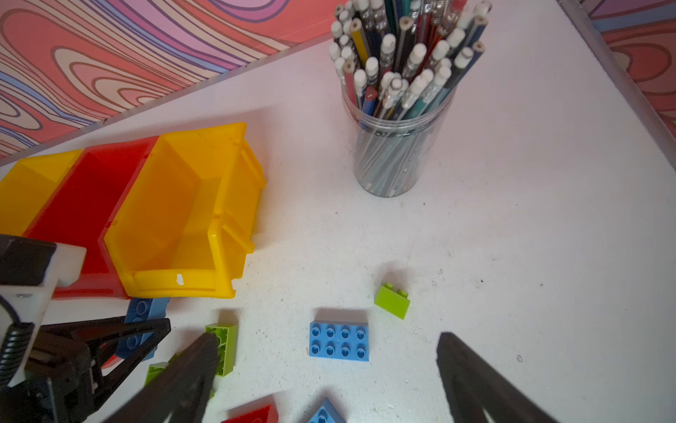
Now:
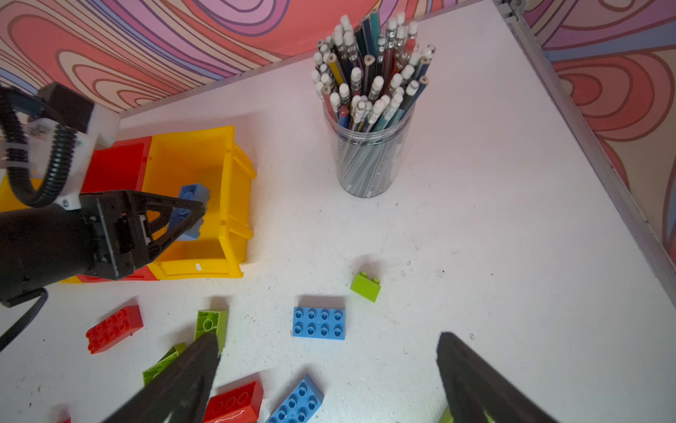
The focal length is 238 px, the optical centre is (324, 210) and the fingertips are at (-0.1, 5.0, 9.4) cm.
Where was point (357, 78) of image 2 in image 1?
[390, 49]
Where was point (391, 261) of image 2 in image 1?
[419, 269]
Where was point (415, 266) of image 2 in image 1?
[448, 275]
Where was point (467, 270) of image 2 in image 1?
[511, 280]
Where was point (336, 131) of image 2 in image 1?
[357, 121]
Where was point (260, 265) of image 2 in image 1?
[271, 274]
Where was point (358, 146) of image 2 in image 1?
[384, 137]
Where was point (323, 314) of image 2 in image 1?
[343, 331]
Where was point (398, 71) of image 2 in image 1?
[442, 38]
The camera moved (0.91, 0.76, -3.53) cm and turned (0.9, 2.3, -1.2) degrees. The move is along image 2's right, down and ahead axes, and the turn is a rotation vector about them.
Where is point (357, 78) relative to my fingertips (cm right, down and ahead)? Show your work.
Match in image 1: (390, 49)
Lens distortion: small
With the camera's turn undone = (390, 49) rotated by (-0.9, -2.3, 1.2) degrees = (382, 57)
Shift in x = 382 - 357 = 25 px
Pixels from centre = 382 - 324 = 58 px
Depth = (focal length * move right - pixels from centre * move ahead) / shift = (238 * 0.91 - 58 * (-3.53)) / 25 = (216.58 - (-204.74)) / 25 = 421.32 / 25 = 16.9 cm
Right of the camera ≈ 2.4 cm
Down from the camera ≈ -8.8 cm
Offset = (right, down, depth) - fingertips = (2.4, -8.8, 16.9) - (-0.1, 5.0, 9.4) = (2.5, -13.8, 7.5) cm
Would the fingertips close on that exact spot? no
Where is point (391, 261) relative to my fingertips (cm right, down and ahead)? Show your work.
Match in image 1: (419, 269)
Lens distortion: small
With the camera's turn undone = (419, 269) rotated by (-0.9, -2.3, 1.2) degrees = (407, 274)
Shift in x = 407 - 391 = 16 px
Pixels from centre = 407 - 324 = 83 px
Depth = (focal length * move right - pixels from centre * move ahead) / shift = (238 * 0.91 - 83 * (-3.53)) / 16 = (216.58 - (-292.99)) / 16 = 509.57 / 16 = 31.8 cm
Right of the camera ≈ 9.0 cm
Down from the camera ≈ 6.4 cm
Offset = (right, down, depth) - fingertips = (9.0, 6.4, 31.8) - (-0.1, 5.0, 9.4) = (9.1, 1.4, 22.4) cm
Would the fingertips close on that exact spot? no
